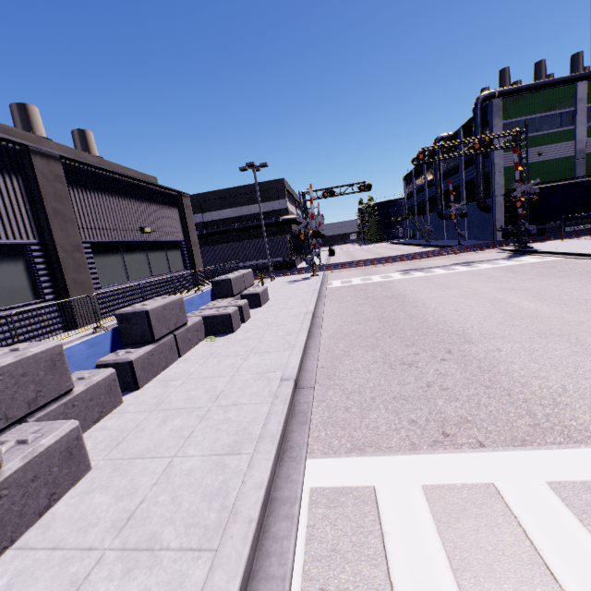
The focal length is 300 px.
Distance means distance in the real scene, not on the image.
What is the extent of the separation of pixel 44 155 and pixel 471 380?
473 inches

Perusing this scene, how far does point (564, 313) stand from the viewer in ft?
28.9

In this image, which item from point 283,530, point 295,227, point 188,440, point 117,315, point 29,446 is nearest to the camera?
point 283,530

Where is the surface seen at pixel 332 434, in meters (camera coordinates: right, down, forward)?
(0.62, 2.30, 4.89)

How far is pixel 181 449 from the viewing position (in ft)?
15.3

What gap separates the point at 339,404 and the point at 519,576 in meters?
3.36

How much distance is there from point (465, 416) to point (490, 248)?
87.1 feet

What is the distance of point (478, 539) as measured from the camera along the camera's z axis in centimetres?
296

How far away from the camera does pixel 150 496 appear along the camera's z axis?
3.79 meters

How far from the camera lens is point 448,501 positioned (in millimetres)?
3414

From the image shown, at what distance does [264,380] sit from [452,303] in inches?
343

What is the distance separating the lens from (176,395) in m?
6.55

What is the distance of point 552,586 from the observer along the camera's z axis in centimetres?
251

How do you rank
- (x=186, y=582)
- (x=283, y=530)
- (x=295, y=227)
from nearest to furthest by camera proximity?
(x=186, y=582) → (x=283, y=530) → (x=295, y=227)

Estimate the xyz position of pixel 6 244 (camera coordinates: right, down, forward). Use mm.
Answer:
(-7004, -1244, 7172)

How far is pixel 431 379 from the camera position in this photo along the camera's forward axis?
618 cm

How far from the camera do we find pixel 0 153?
7230 millimetres

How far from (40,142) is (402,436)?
22.0 m

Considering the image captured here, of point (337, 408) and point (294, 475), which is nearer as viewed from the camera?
point (294, 475)

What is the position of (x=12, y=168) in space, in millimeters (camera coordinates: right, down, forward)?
(-7154, -3209, 7469)

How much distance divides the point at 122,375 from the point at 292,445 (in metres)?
4.78

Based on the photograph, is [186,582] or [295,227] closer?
[186,582]

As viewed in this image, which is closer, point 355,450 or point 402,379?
point 355,450
